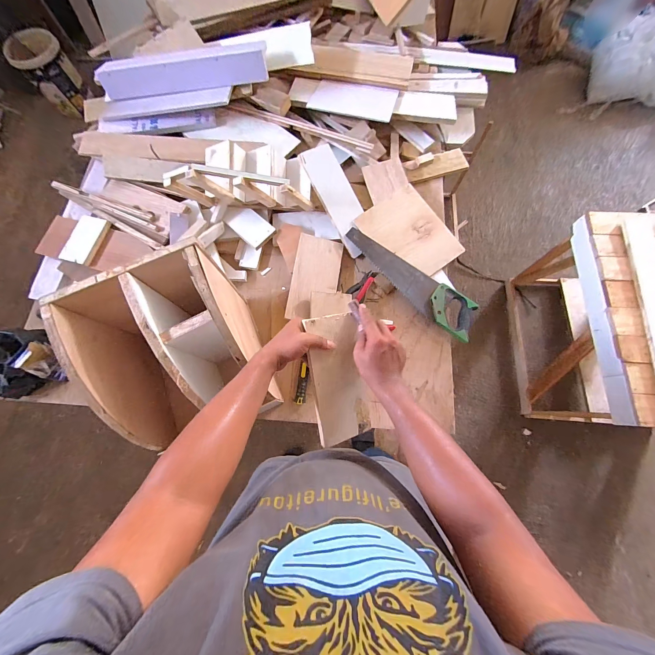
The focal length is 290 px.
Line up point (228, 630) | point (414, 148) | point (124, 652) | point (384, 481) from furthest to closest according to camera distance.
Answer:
point (414, 148)
point (384, 481)
point (228, 630)
point (124, 652)

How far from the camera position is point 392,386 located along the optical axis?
49.5 cm

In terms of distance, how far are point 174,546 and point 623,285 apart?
140.1cm

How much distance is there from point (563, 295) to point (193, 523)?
1.920 meters

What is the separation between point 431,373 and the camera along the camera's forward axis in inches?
30.38

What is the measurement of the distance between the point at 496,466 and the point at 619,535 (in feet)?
1.707

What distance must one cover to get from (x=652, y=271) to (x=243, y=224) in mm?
1361

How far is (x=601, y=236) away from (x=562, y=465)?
101.2 cm

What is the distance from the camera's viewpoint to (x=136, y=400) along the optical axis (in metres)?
0.637

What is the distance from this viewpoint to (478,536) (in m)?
0.344

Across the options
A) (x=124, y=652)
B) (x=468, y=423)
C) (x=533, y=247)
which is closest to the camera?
(x=124, y=652)

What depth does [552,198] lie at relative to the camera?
1808 millimetres

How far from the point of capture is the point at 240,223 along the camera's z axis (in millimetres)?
854

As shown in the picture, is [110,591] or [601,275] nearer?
[110,591]

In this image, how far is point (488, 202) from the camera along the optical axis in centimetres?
181.2

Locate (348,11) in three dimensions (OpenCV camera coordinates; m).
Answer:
(0.080, -1.223, 1.109)

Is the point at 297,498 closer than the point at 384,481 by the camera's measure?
Yes

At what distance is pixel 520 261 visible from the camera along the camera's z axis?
5.730 ft

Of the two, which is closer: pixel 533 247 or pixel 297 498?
pixel 297 498

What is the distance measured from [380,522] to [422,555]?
0.181 ft

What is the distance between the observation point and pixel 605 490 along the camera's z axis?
126.2cm

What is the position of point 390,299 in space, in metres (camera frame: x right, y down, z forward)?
(0.180, -0.082, 0.825)

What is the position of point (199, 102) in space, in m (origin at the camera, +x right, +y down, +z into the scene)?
(-0.402, -0.706, 0.899)
